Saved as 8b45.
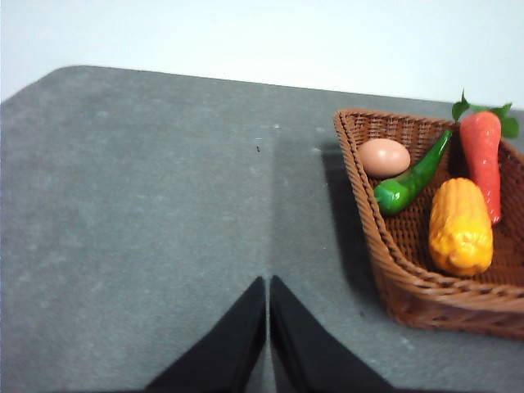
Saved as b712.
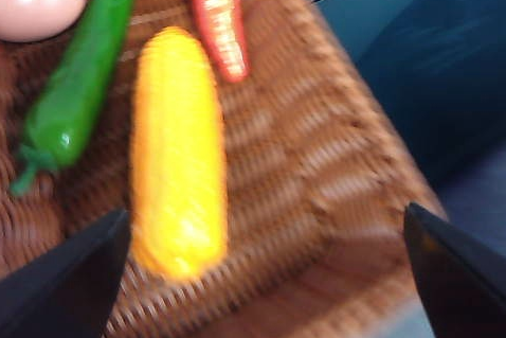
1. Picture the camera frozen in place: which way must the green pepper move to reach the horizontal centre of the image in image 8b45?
left
